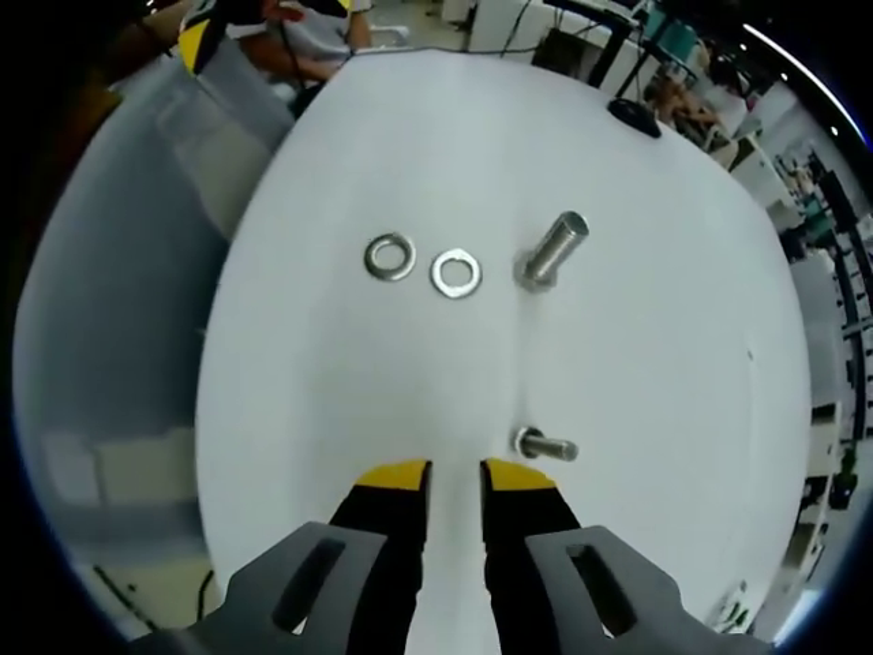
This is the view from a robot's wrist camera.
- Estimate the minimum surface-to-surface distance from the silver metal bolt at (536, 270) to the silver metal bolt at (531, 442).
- 3.6 in.
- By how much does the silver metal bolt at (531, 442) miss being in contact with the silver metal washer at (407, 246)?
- 4.8 in.
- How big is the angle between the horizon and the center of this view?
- 74°.
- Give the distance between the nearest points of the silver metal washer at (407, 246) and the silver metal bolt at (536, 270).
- 2.8 in.
